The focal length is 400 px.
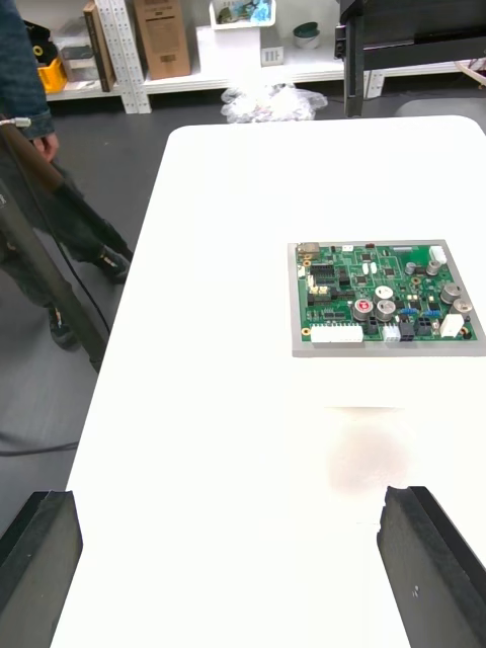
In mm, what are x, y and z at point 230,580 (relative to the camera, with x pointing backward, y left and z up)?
(-420, 10, -276)

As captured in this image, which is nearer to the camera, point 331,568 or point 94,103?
point 331,568

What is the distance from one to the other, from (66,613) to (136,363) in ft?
0.997

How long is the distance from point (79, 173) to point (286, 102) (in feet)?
3.924

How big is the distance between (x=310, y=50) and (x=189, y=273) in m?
2.524

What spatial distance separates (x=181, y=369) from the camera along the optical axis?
582 millimetres

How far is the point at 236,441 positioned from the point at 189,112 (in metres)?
2.461

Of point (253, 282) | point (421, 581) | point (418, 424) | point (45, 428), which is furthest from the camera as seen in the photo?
point (45, 428)

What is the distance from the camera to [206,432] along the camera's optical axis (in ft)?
1.712

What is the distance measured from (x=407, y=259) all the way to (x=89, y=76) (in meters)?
2.725

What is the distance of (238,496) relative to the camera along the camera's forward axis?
0.471 metres

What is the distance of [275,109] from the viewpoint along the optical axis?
6.998ft

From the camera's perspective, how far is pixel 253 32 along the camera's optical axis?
218.5cm

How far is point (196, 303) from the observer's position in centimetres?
65.6

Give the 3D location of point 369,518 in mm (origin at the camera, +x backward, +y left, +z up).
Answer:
(-448, -147, -223)

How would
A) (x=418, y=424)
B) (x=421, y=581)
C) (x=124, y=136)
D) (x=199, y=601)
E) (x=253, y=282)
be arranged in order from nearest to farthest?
(x=421, y=581) < (x=199, y=601) < (x=418, y=424) < (x=253, y=282) < (x=124, y=136)

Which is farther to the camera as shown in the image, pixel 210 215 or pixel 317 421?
pixel 210 215

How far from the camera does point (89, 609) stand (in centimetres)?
41.2

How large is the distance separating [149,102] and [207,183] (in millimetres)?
1970

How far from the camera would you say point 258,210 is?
0.788 meters

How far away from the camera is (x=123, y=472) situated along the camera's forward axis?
1.630 feet

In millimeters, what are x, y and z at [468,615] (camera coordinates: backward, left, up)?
(-69, -40, -52)

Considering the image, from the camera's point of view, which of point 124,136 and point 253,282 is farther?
point 124,136
